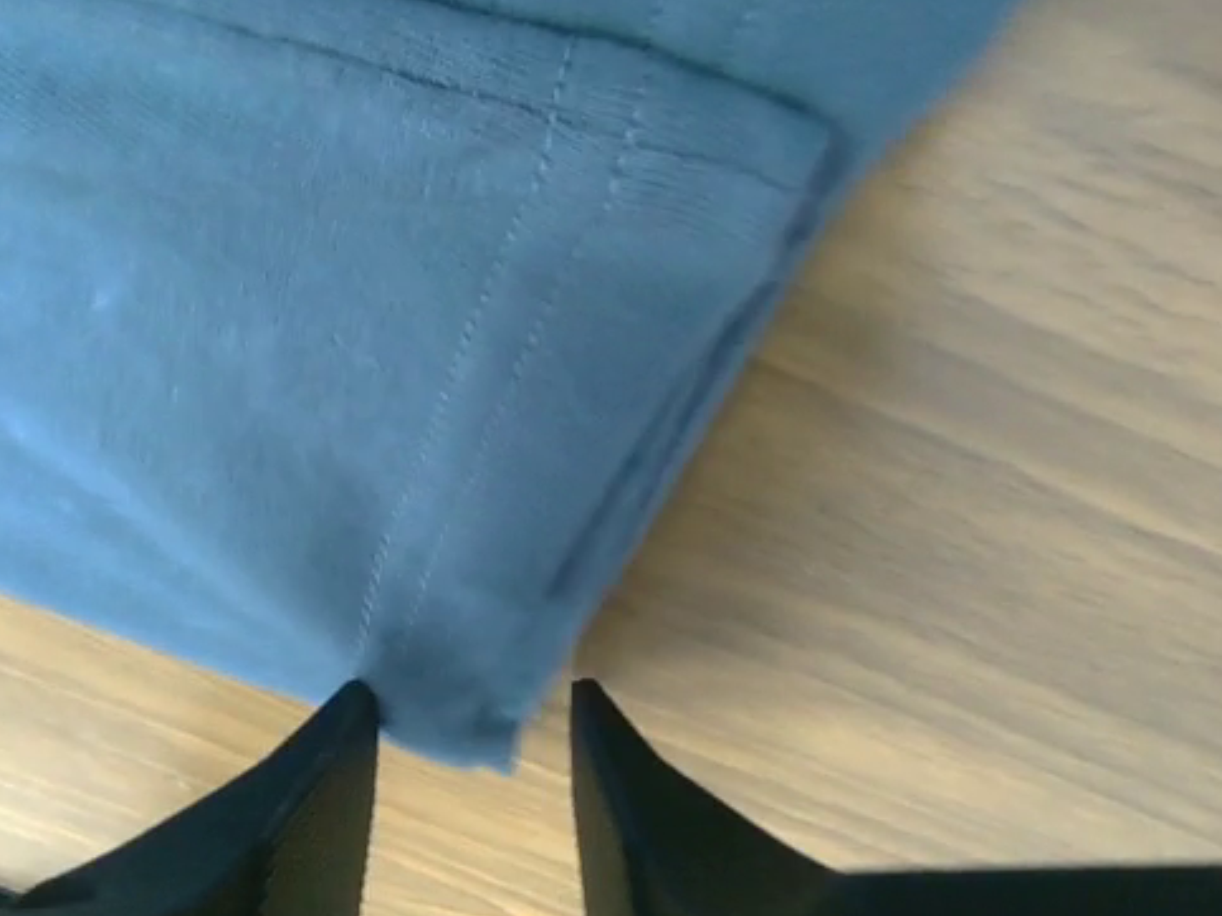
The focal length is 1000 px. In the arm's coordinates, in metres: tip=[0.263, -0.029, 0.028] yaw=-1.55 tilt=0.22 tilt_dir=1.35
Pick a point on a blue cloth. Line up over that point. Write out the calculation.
Blue cloth: pixel (284, 322)
Where the gripper would land: (476, 682)
Gap right in the picture ≈ -0.022 m
Gap up in the picture ≈ 0.057 m
Picture right, in the arm's axes = (cos(yaw), sin(yaw)) = (cos(-1.55), sin(-1.55)) = (0.021, -1.000)
Picture up, in the arm's axes = (-sin(yaw), cos(yaw)) = (1.000, 0.021)
Move = gap right * picture right + gap up * picture up = -0.022 * (0.021, -1.000) + 0.057 * (1.000, 0.021) = (0.057, 0.023) m
New position = tip + move = (0.263, -0.029) + (0.057, 0.023) = (0.320, -0.006) m
Length of the move = sqrt(0.057^2 + 0.023^2) = 0.061 m
Lined up before the move (within 0.02 m)? 0.061 >= 0.02, so no
